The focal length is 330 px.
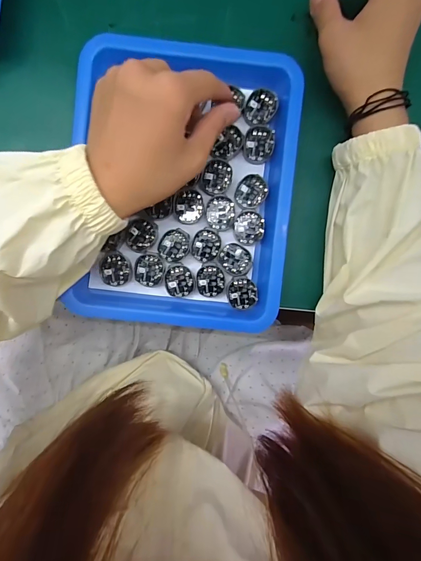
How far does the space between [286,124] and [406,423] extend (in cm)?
23.8

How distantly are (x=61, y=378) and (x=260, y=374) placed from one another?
0.840 ft

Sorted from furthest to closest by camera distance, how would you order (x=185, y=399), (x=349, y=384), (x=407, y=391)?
(x=185, y=399), (x=349, y=384), (x=407, y=391)

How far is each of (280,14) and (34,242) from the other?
0.28 m

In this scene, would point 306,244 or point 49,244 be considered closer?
point 49,244

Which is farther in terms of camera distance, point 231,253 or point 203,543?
point 231,253

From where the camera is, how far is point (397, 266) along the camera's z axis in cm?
23.9

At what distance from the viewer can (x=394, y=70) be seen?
240 mm

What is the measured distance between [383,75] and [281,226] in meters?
0.12

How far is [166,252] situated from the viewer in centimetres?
28.0

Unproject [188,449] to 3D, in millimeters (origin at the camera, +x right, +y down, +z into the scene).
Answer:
(-17, 132, 260)

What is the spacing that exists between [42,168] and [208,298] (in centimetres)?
15.4

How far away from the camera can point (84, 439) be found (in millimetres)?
185

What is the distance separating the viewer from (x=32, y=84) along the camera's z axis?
296 millimetres

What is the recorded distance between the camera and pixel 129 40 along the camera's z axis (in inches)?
10.30

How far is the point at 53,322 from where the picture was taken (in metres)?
0.44

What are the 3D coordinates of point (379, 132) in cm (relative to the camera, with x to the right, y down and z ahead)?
(12.1, -10.6, 23.9)

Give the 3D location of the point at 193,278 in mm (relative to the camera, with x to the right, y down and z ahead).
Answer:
(-14, -2, 282)

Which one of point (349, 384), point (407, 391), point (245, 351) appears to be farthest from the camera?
point (245, 351)

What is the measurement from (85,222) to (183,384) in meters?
0.25

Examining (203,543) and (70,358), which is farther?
(70,358)

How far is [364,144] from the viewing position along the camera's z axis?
0.798 feet

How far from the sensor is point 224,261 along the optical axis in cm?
28.2
